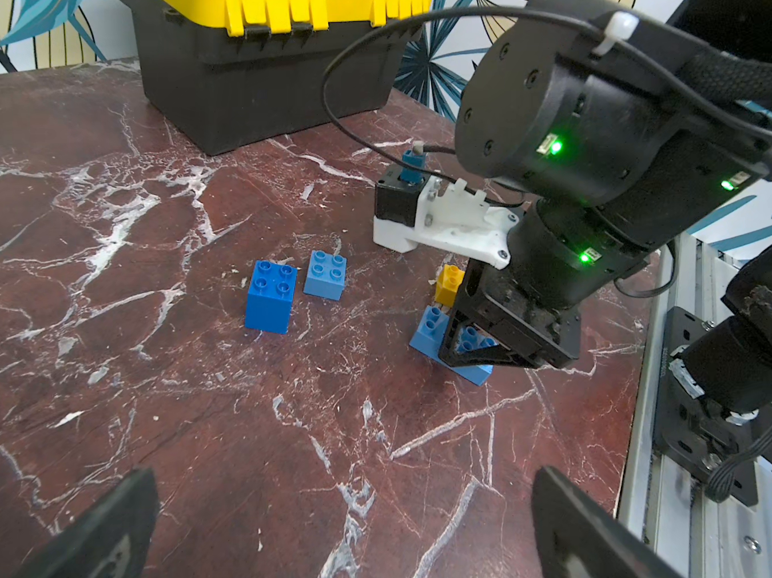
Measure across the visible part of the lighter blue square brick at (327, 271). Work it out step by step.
True size ≈ 3.7 cm
Edge pixels: (321, 297), (331, 254)
Apparent size = √((331 − 321)² + (297 − 254)²) = 44 px
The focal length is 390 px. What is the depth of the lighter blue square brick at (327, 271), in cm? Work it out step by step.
Distance = focal length × true size ÷ apparent size = 390 × 3.7 ÷ 44 = 32.8 cm
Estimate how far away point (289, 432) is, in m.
0.252
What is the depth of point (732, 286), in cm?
31.1
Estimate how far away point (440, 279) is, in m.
0.372
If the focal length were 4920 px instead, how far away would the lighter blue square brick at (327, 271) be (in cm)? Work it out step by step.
Distance = focal length × true size ÷ apparent size = 4920 × 3.7 ÷ 44 = 413.7 cm
